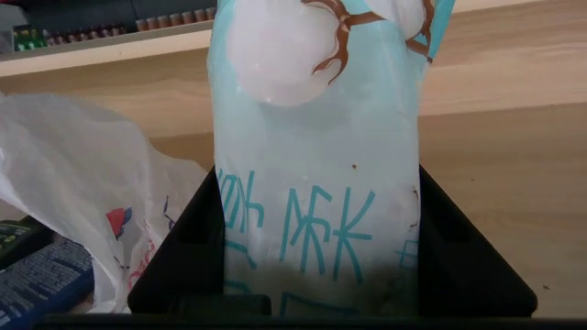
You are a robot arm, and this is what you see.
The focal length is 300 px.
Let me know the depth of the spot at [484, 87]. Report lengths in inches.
The spot at [484, 87] sits about 15.9 in away.
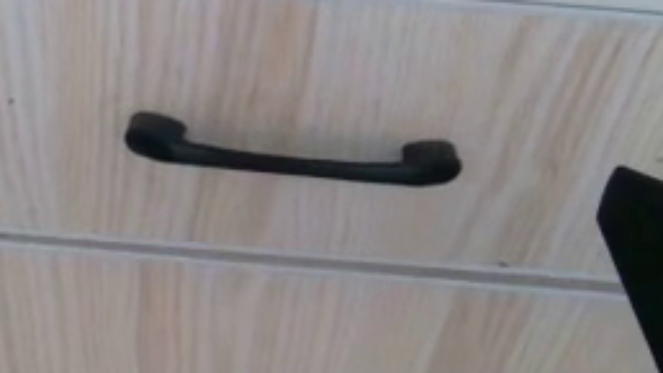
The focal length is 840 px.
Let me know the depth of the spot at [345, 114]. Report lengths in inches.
The spot at [345, 114] sits about 12.2 in away.
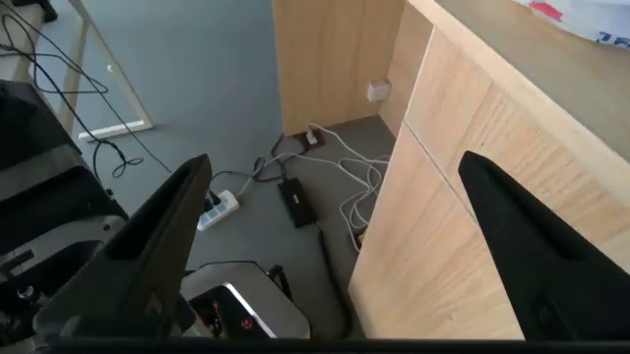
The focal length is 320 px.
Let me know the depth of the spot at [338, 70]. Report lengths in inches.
The spot at [338, 70] sits about 50.2 in away.
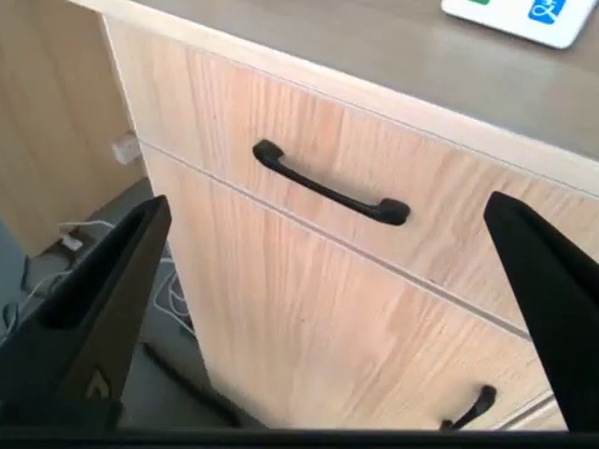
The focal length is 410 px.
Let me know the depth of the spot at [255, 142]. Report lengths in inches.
The spot at [255, 142] sits about 11.7 in away.
